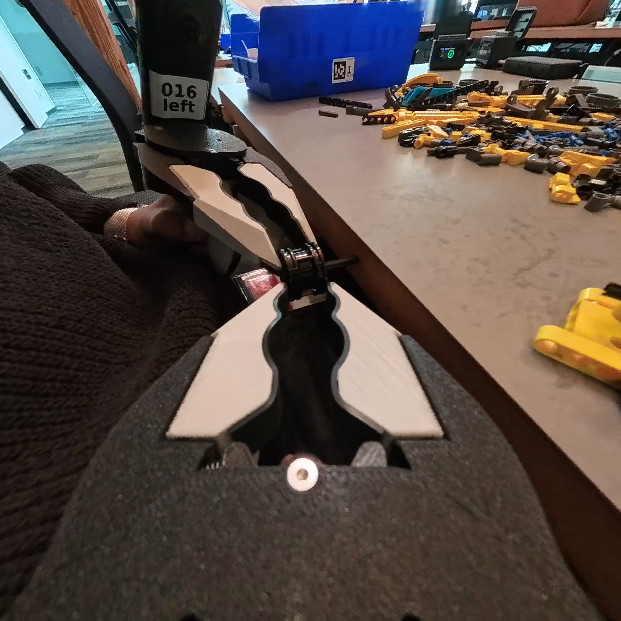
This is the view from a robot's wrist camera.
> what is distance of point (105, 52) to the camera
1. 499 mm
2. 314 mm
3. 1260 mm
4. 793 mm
3.
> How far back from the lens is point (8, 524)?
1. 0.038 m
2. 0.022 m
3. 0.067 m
3.
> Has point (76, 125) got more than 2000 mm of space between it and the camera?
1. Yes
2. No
1.
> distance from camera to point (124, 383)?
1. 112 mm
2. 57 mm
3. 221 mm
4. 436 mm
1.
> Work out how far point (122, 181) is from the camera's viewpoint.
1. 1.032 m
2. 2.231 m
2.
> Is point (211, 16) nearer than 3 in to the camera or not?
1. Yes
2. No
2.
